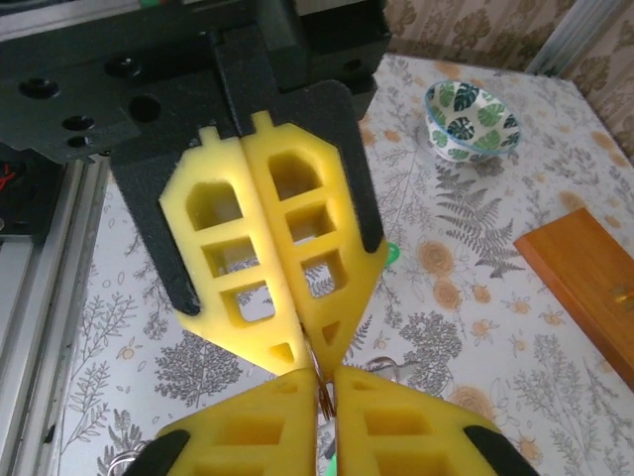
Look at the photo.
> Is it the spot at column 341, row 78 or the spot at column 302, row 390 that's farther from the camera? Answer in a sentence.
That would be the spot at column 341, row 78.
> How far is the spot at column 158, row 115 from where the picture was taken? Tell me briefly.
Estimated at 80 millimeters.
> Which one's nearer, the spot at column 42, row 448 or the spot at column 351, row 325? Tell me briefly.
Closer: the spot at column 351, row 325
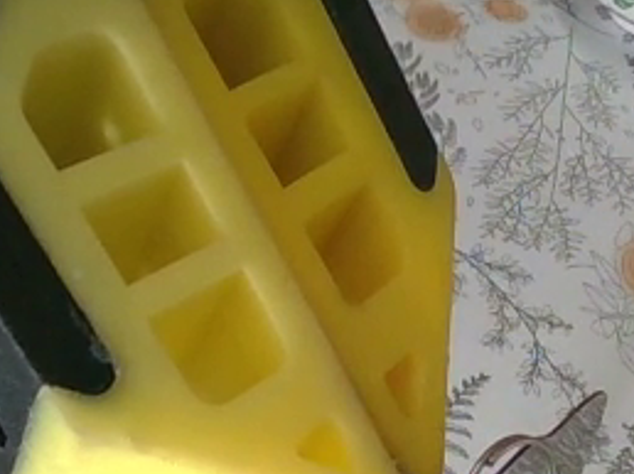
> How far is the spot at column 369, row 426 from where the picture was taken? Tell me briefly.
Estimated at 93 millimeters.
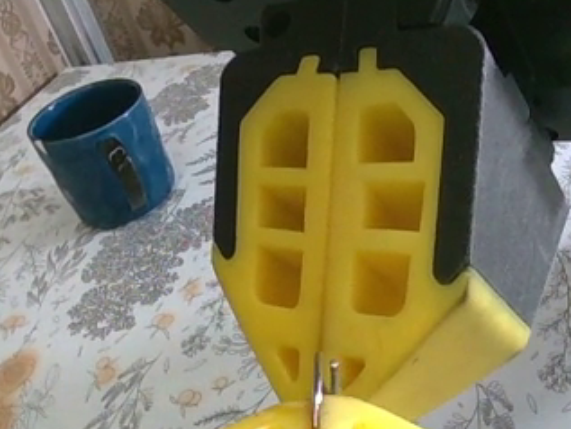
> How far is the spot at column 132, row 276 from where the picture was taken? Tell me briefly.
Estimated at 489 millimeters.
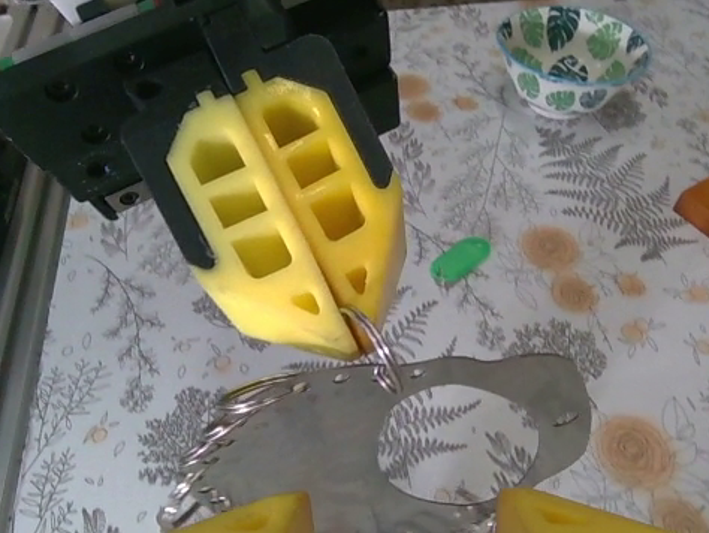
> How far is the spot at column 449, row 26 from where the picture was taken? Tell me briefly.
Estimated at 598 millimeters.
